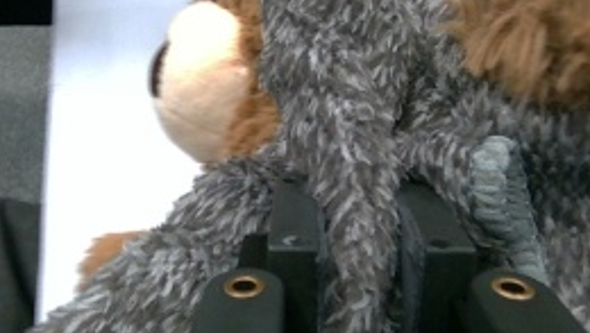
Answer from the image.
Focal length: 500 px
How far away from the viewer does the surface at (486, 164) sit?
3.6 inches
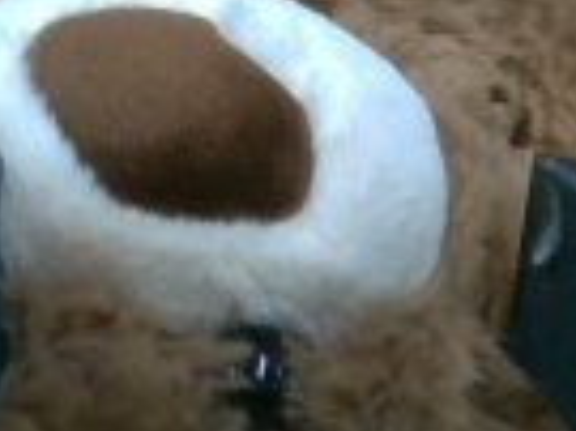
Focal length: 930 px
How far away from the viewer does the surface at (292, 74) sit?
4.4 inches
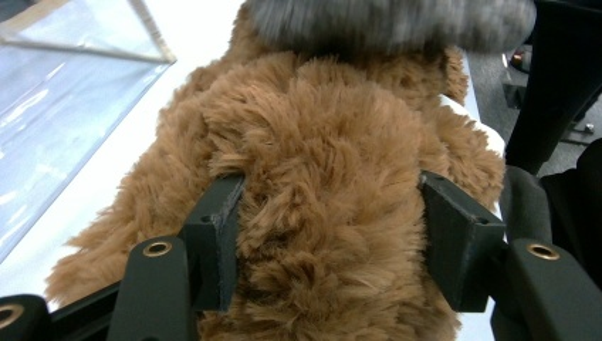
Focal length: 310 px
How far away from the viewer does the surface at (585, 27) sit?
12.8 inches
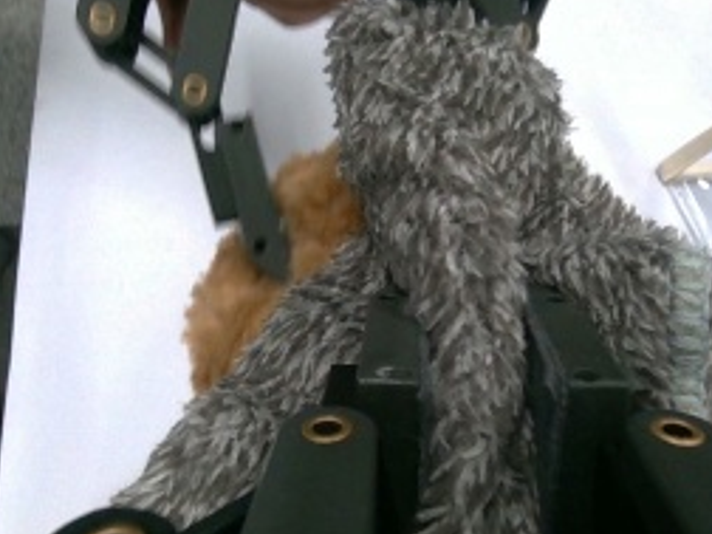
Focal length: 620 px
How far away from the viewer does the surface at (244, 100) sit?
12.0 inches
